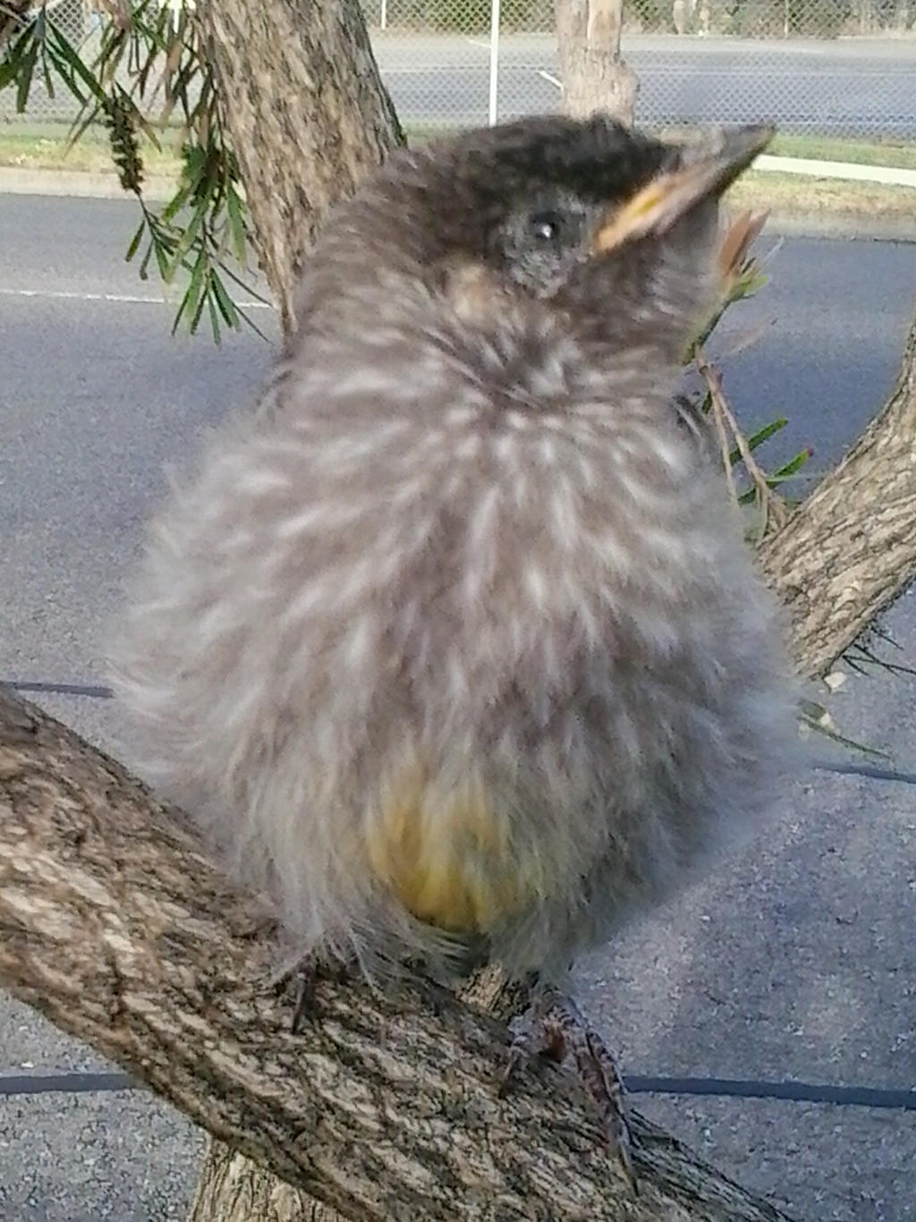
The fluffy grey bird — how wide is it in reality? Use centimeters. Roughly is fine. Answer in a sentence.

I'd say 9 cm.

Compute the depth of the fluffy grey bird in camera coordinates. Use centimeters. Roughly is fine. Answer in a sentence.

I'd say 37 cm.

